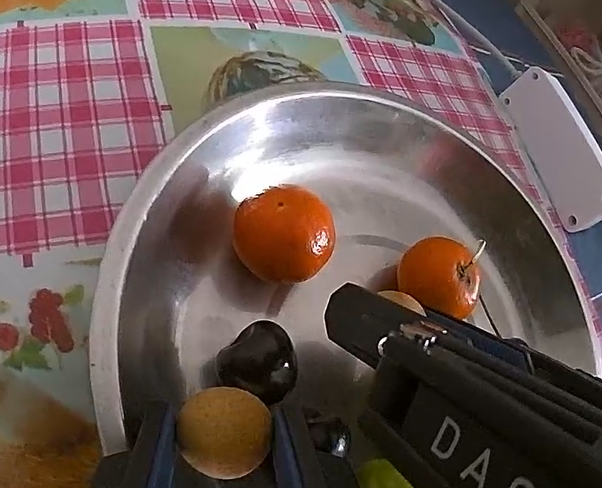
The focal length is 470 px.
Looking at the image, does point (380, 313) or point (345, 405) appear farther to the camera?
point (345, 405)

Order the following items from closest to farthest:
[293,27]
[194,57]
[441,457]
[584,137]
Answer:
[441,457]
[194,57]
[293,27]
[584,137]

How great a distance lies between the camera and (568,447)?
1.72 inches

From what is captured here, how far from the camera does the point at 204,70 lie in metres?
0.213

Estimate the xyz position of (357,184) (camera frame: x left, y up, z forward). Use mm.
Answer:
(-27, 28, 216)

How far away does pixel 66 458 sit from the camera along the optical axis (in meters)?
0.121

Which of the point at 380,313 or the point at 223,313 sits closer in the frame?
the point at 380,313

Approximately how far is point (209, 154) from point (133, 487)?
0.379 ft

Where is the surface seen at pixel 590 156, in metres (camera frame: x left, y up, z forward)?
(-0.203, 0.064, 0.275)

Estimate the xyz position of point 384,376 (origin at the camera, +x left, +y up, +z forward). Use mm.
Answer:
(-15, -22, 76)

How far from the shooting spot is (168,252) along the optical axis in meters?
0.150

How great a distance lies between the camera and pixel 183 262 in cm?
15.8

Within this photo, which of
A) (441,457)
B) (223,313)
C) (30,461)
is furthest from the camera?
(223,313)

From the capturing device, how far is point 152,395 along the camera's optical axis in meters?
0.128

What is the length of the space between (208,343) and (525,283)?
170 millimetres

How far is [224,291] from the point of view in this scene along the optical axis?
0.550 feet

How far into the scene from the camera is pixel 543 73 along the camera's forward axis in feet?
0.966

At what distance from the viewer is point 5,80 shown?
0.167 meters

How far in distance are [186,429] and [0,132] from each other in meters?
0.141

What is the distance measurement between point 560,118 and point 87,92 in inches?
11.78

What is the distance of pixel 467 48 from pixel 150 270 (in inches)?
12.61

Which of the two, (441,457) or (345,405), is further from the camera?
(345,405)
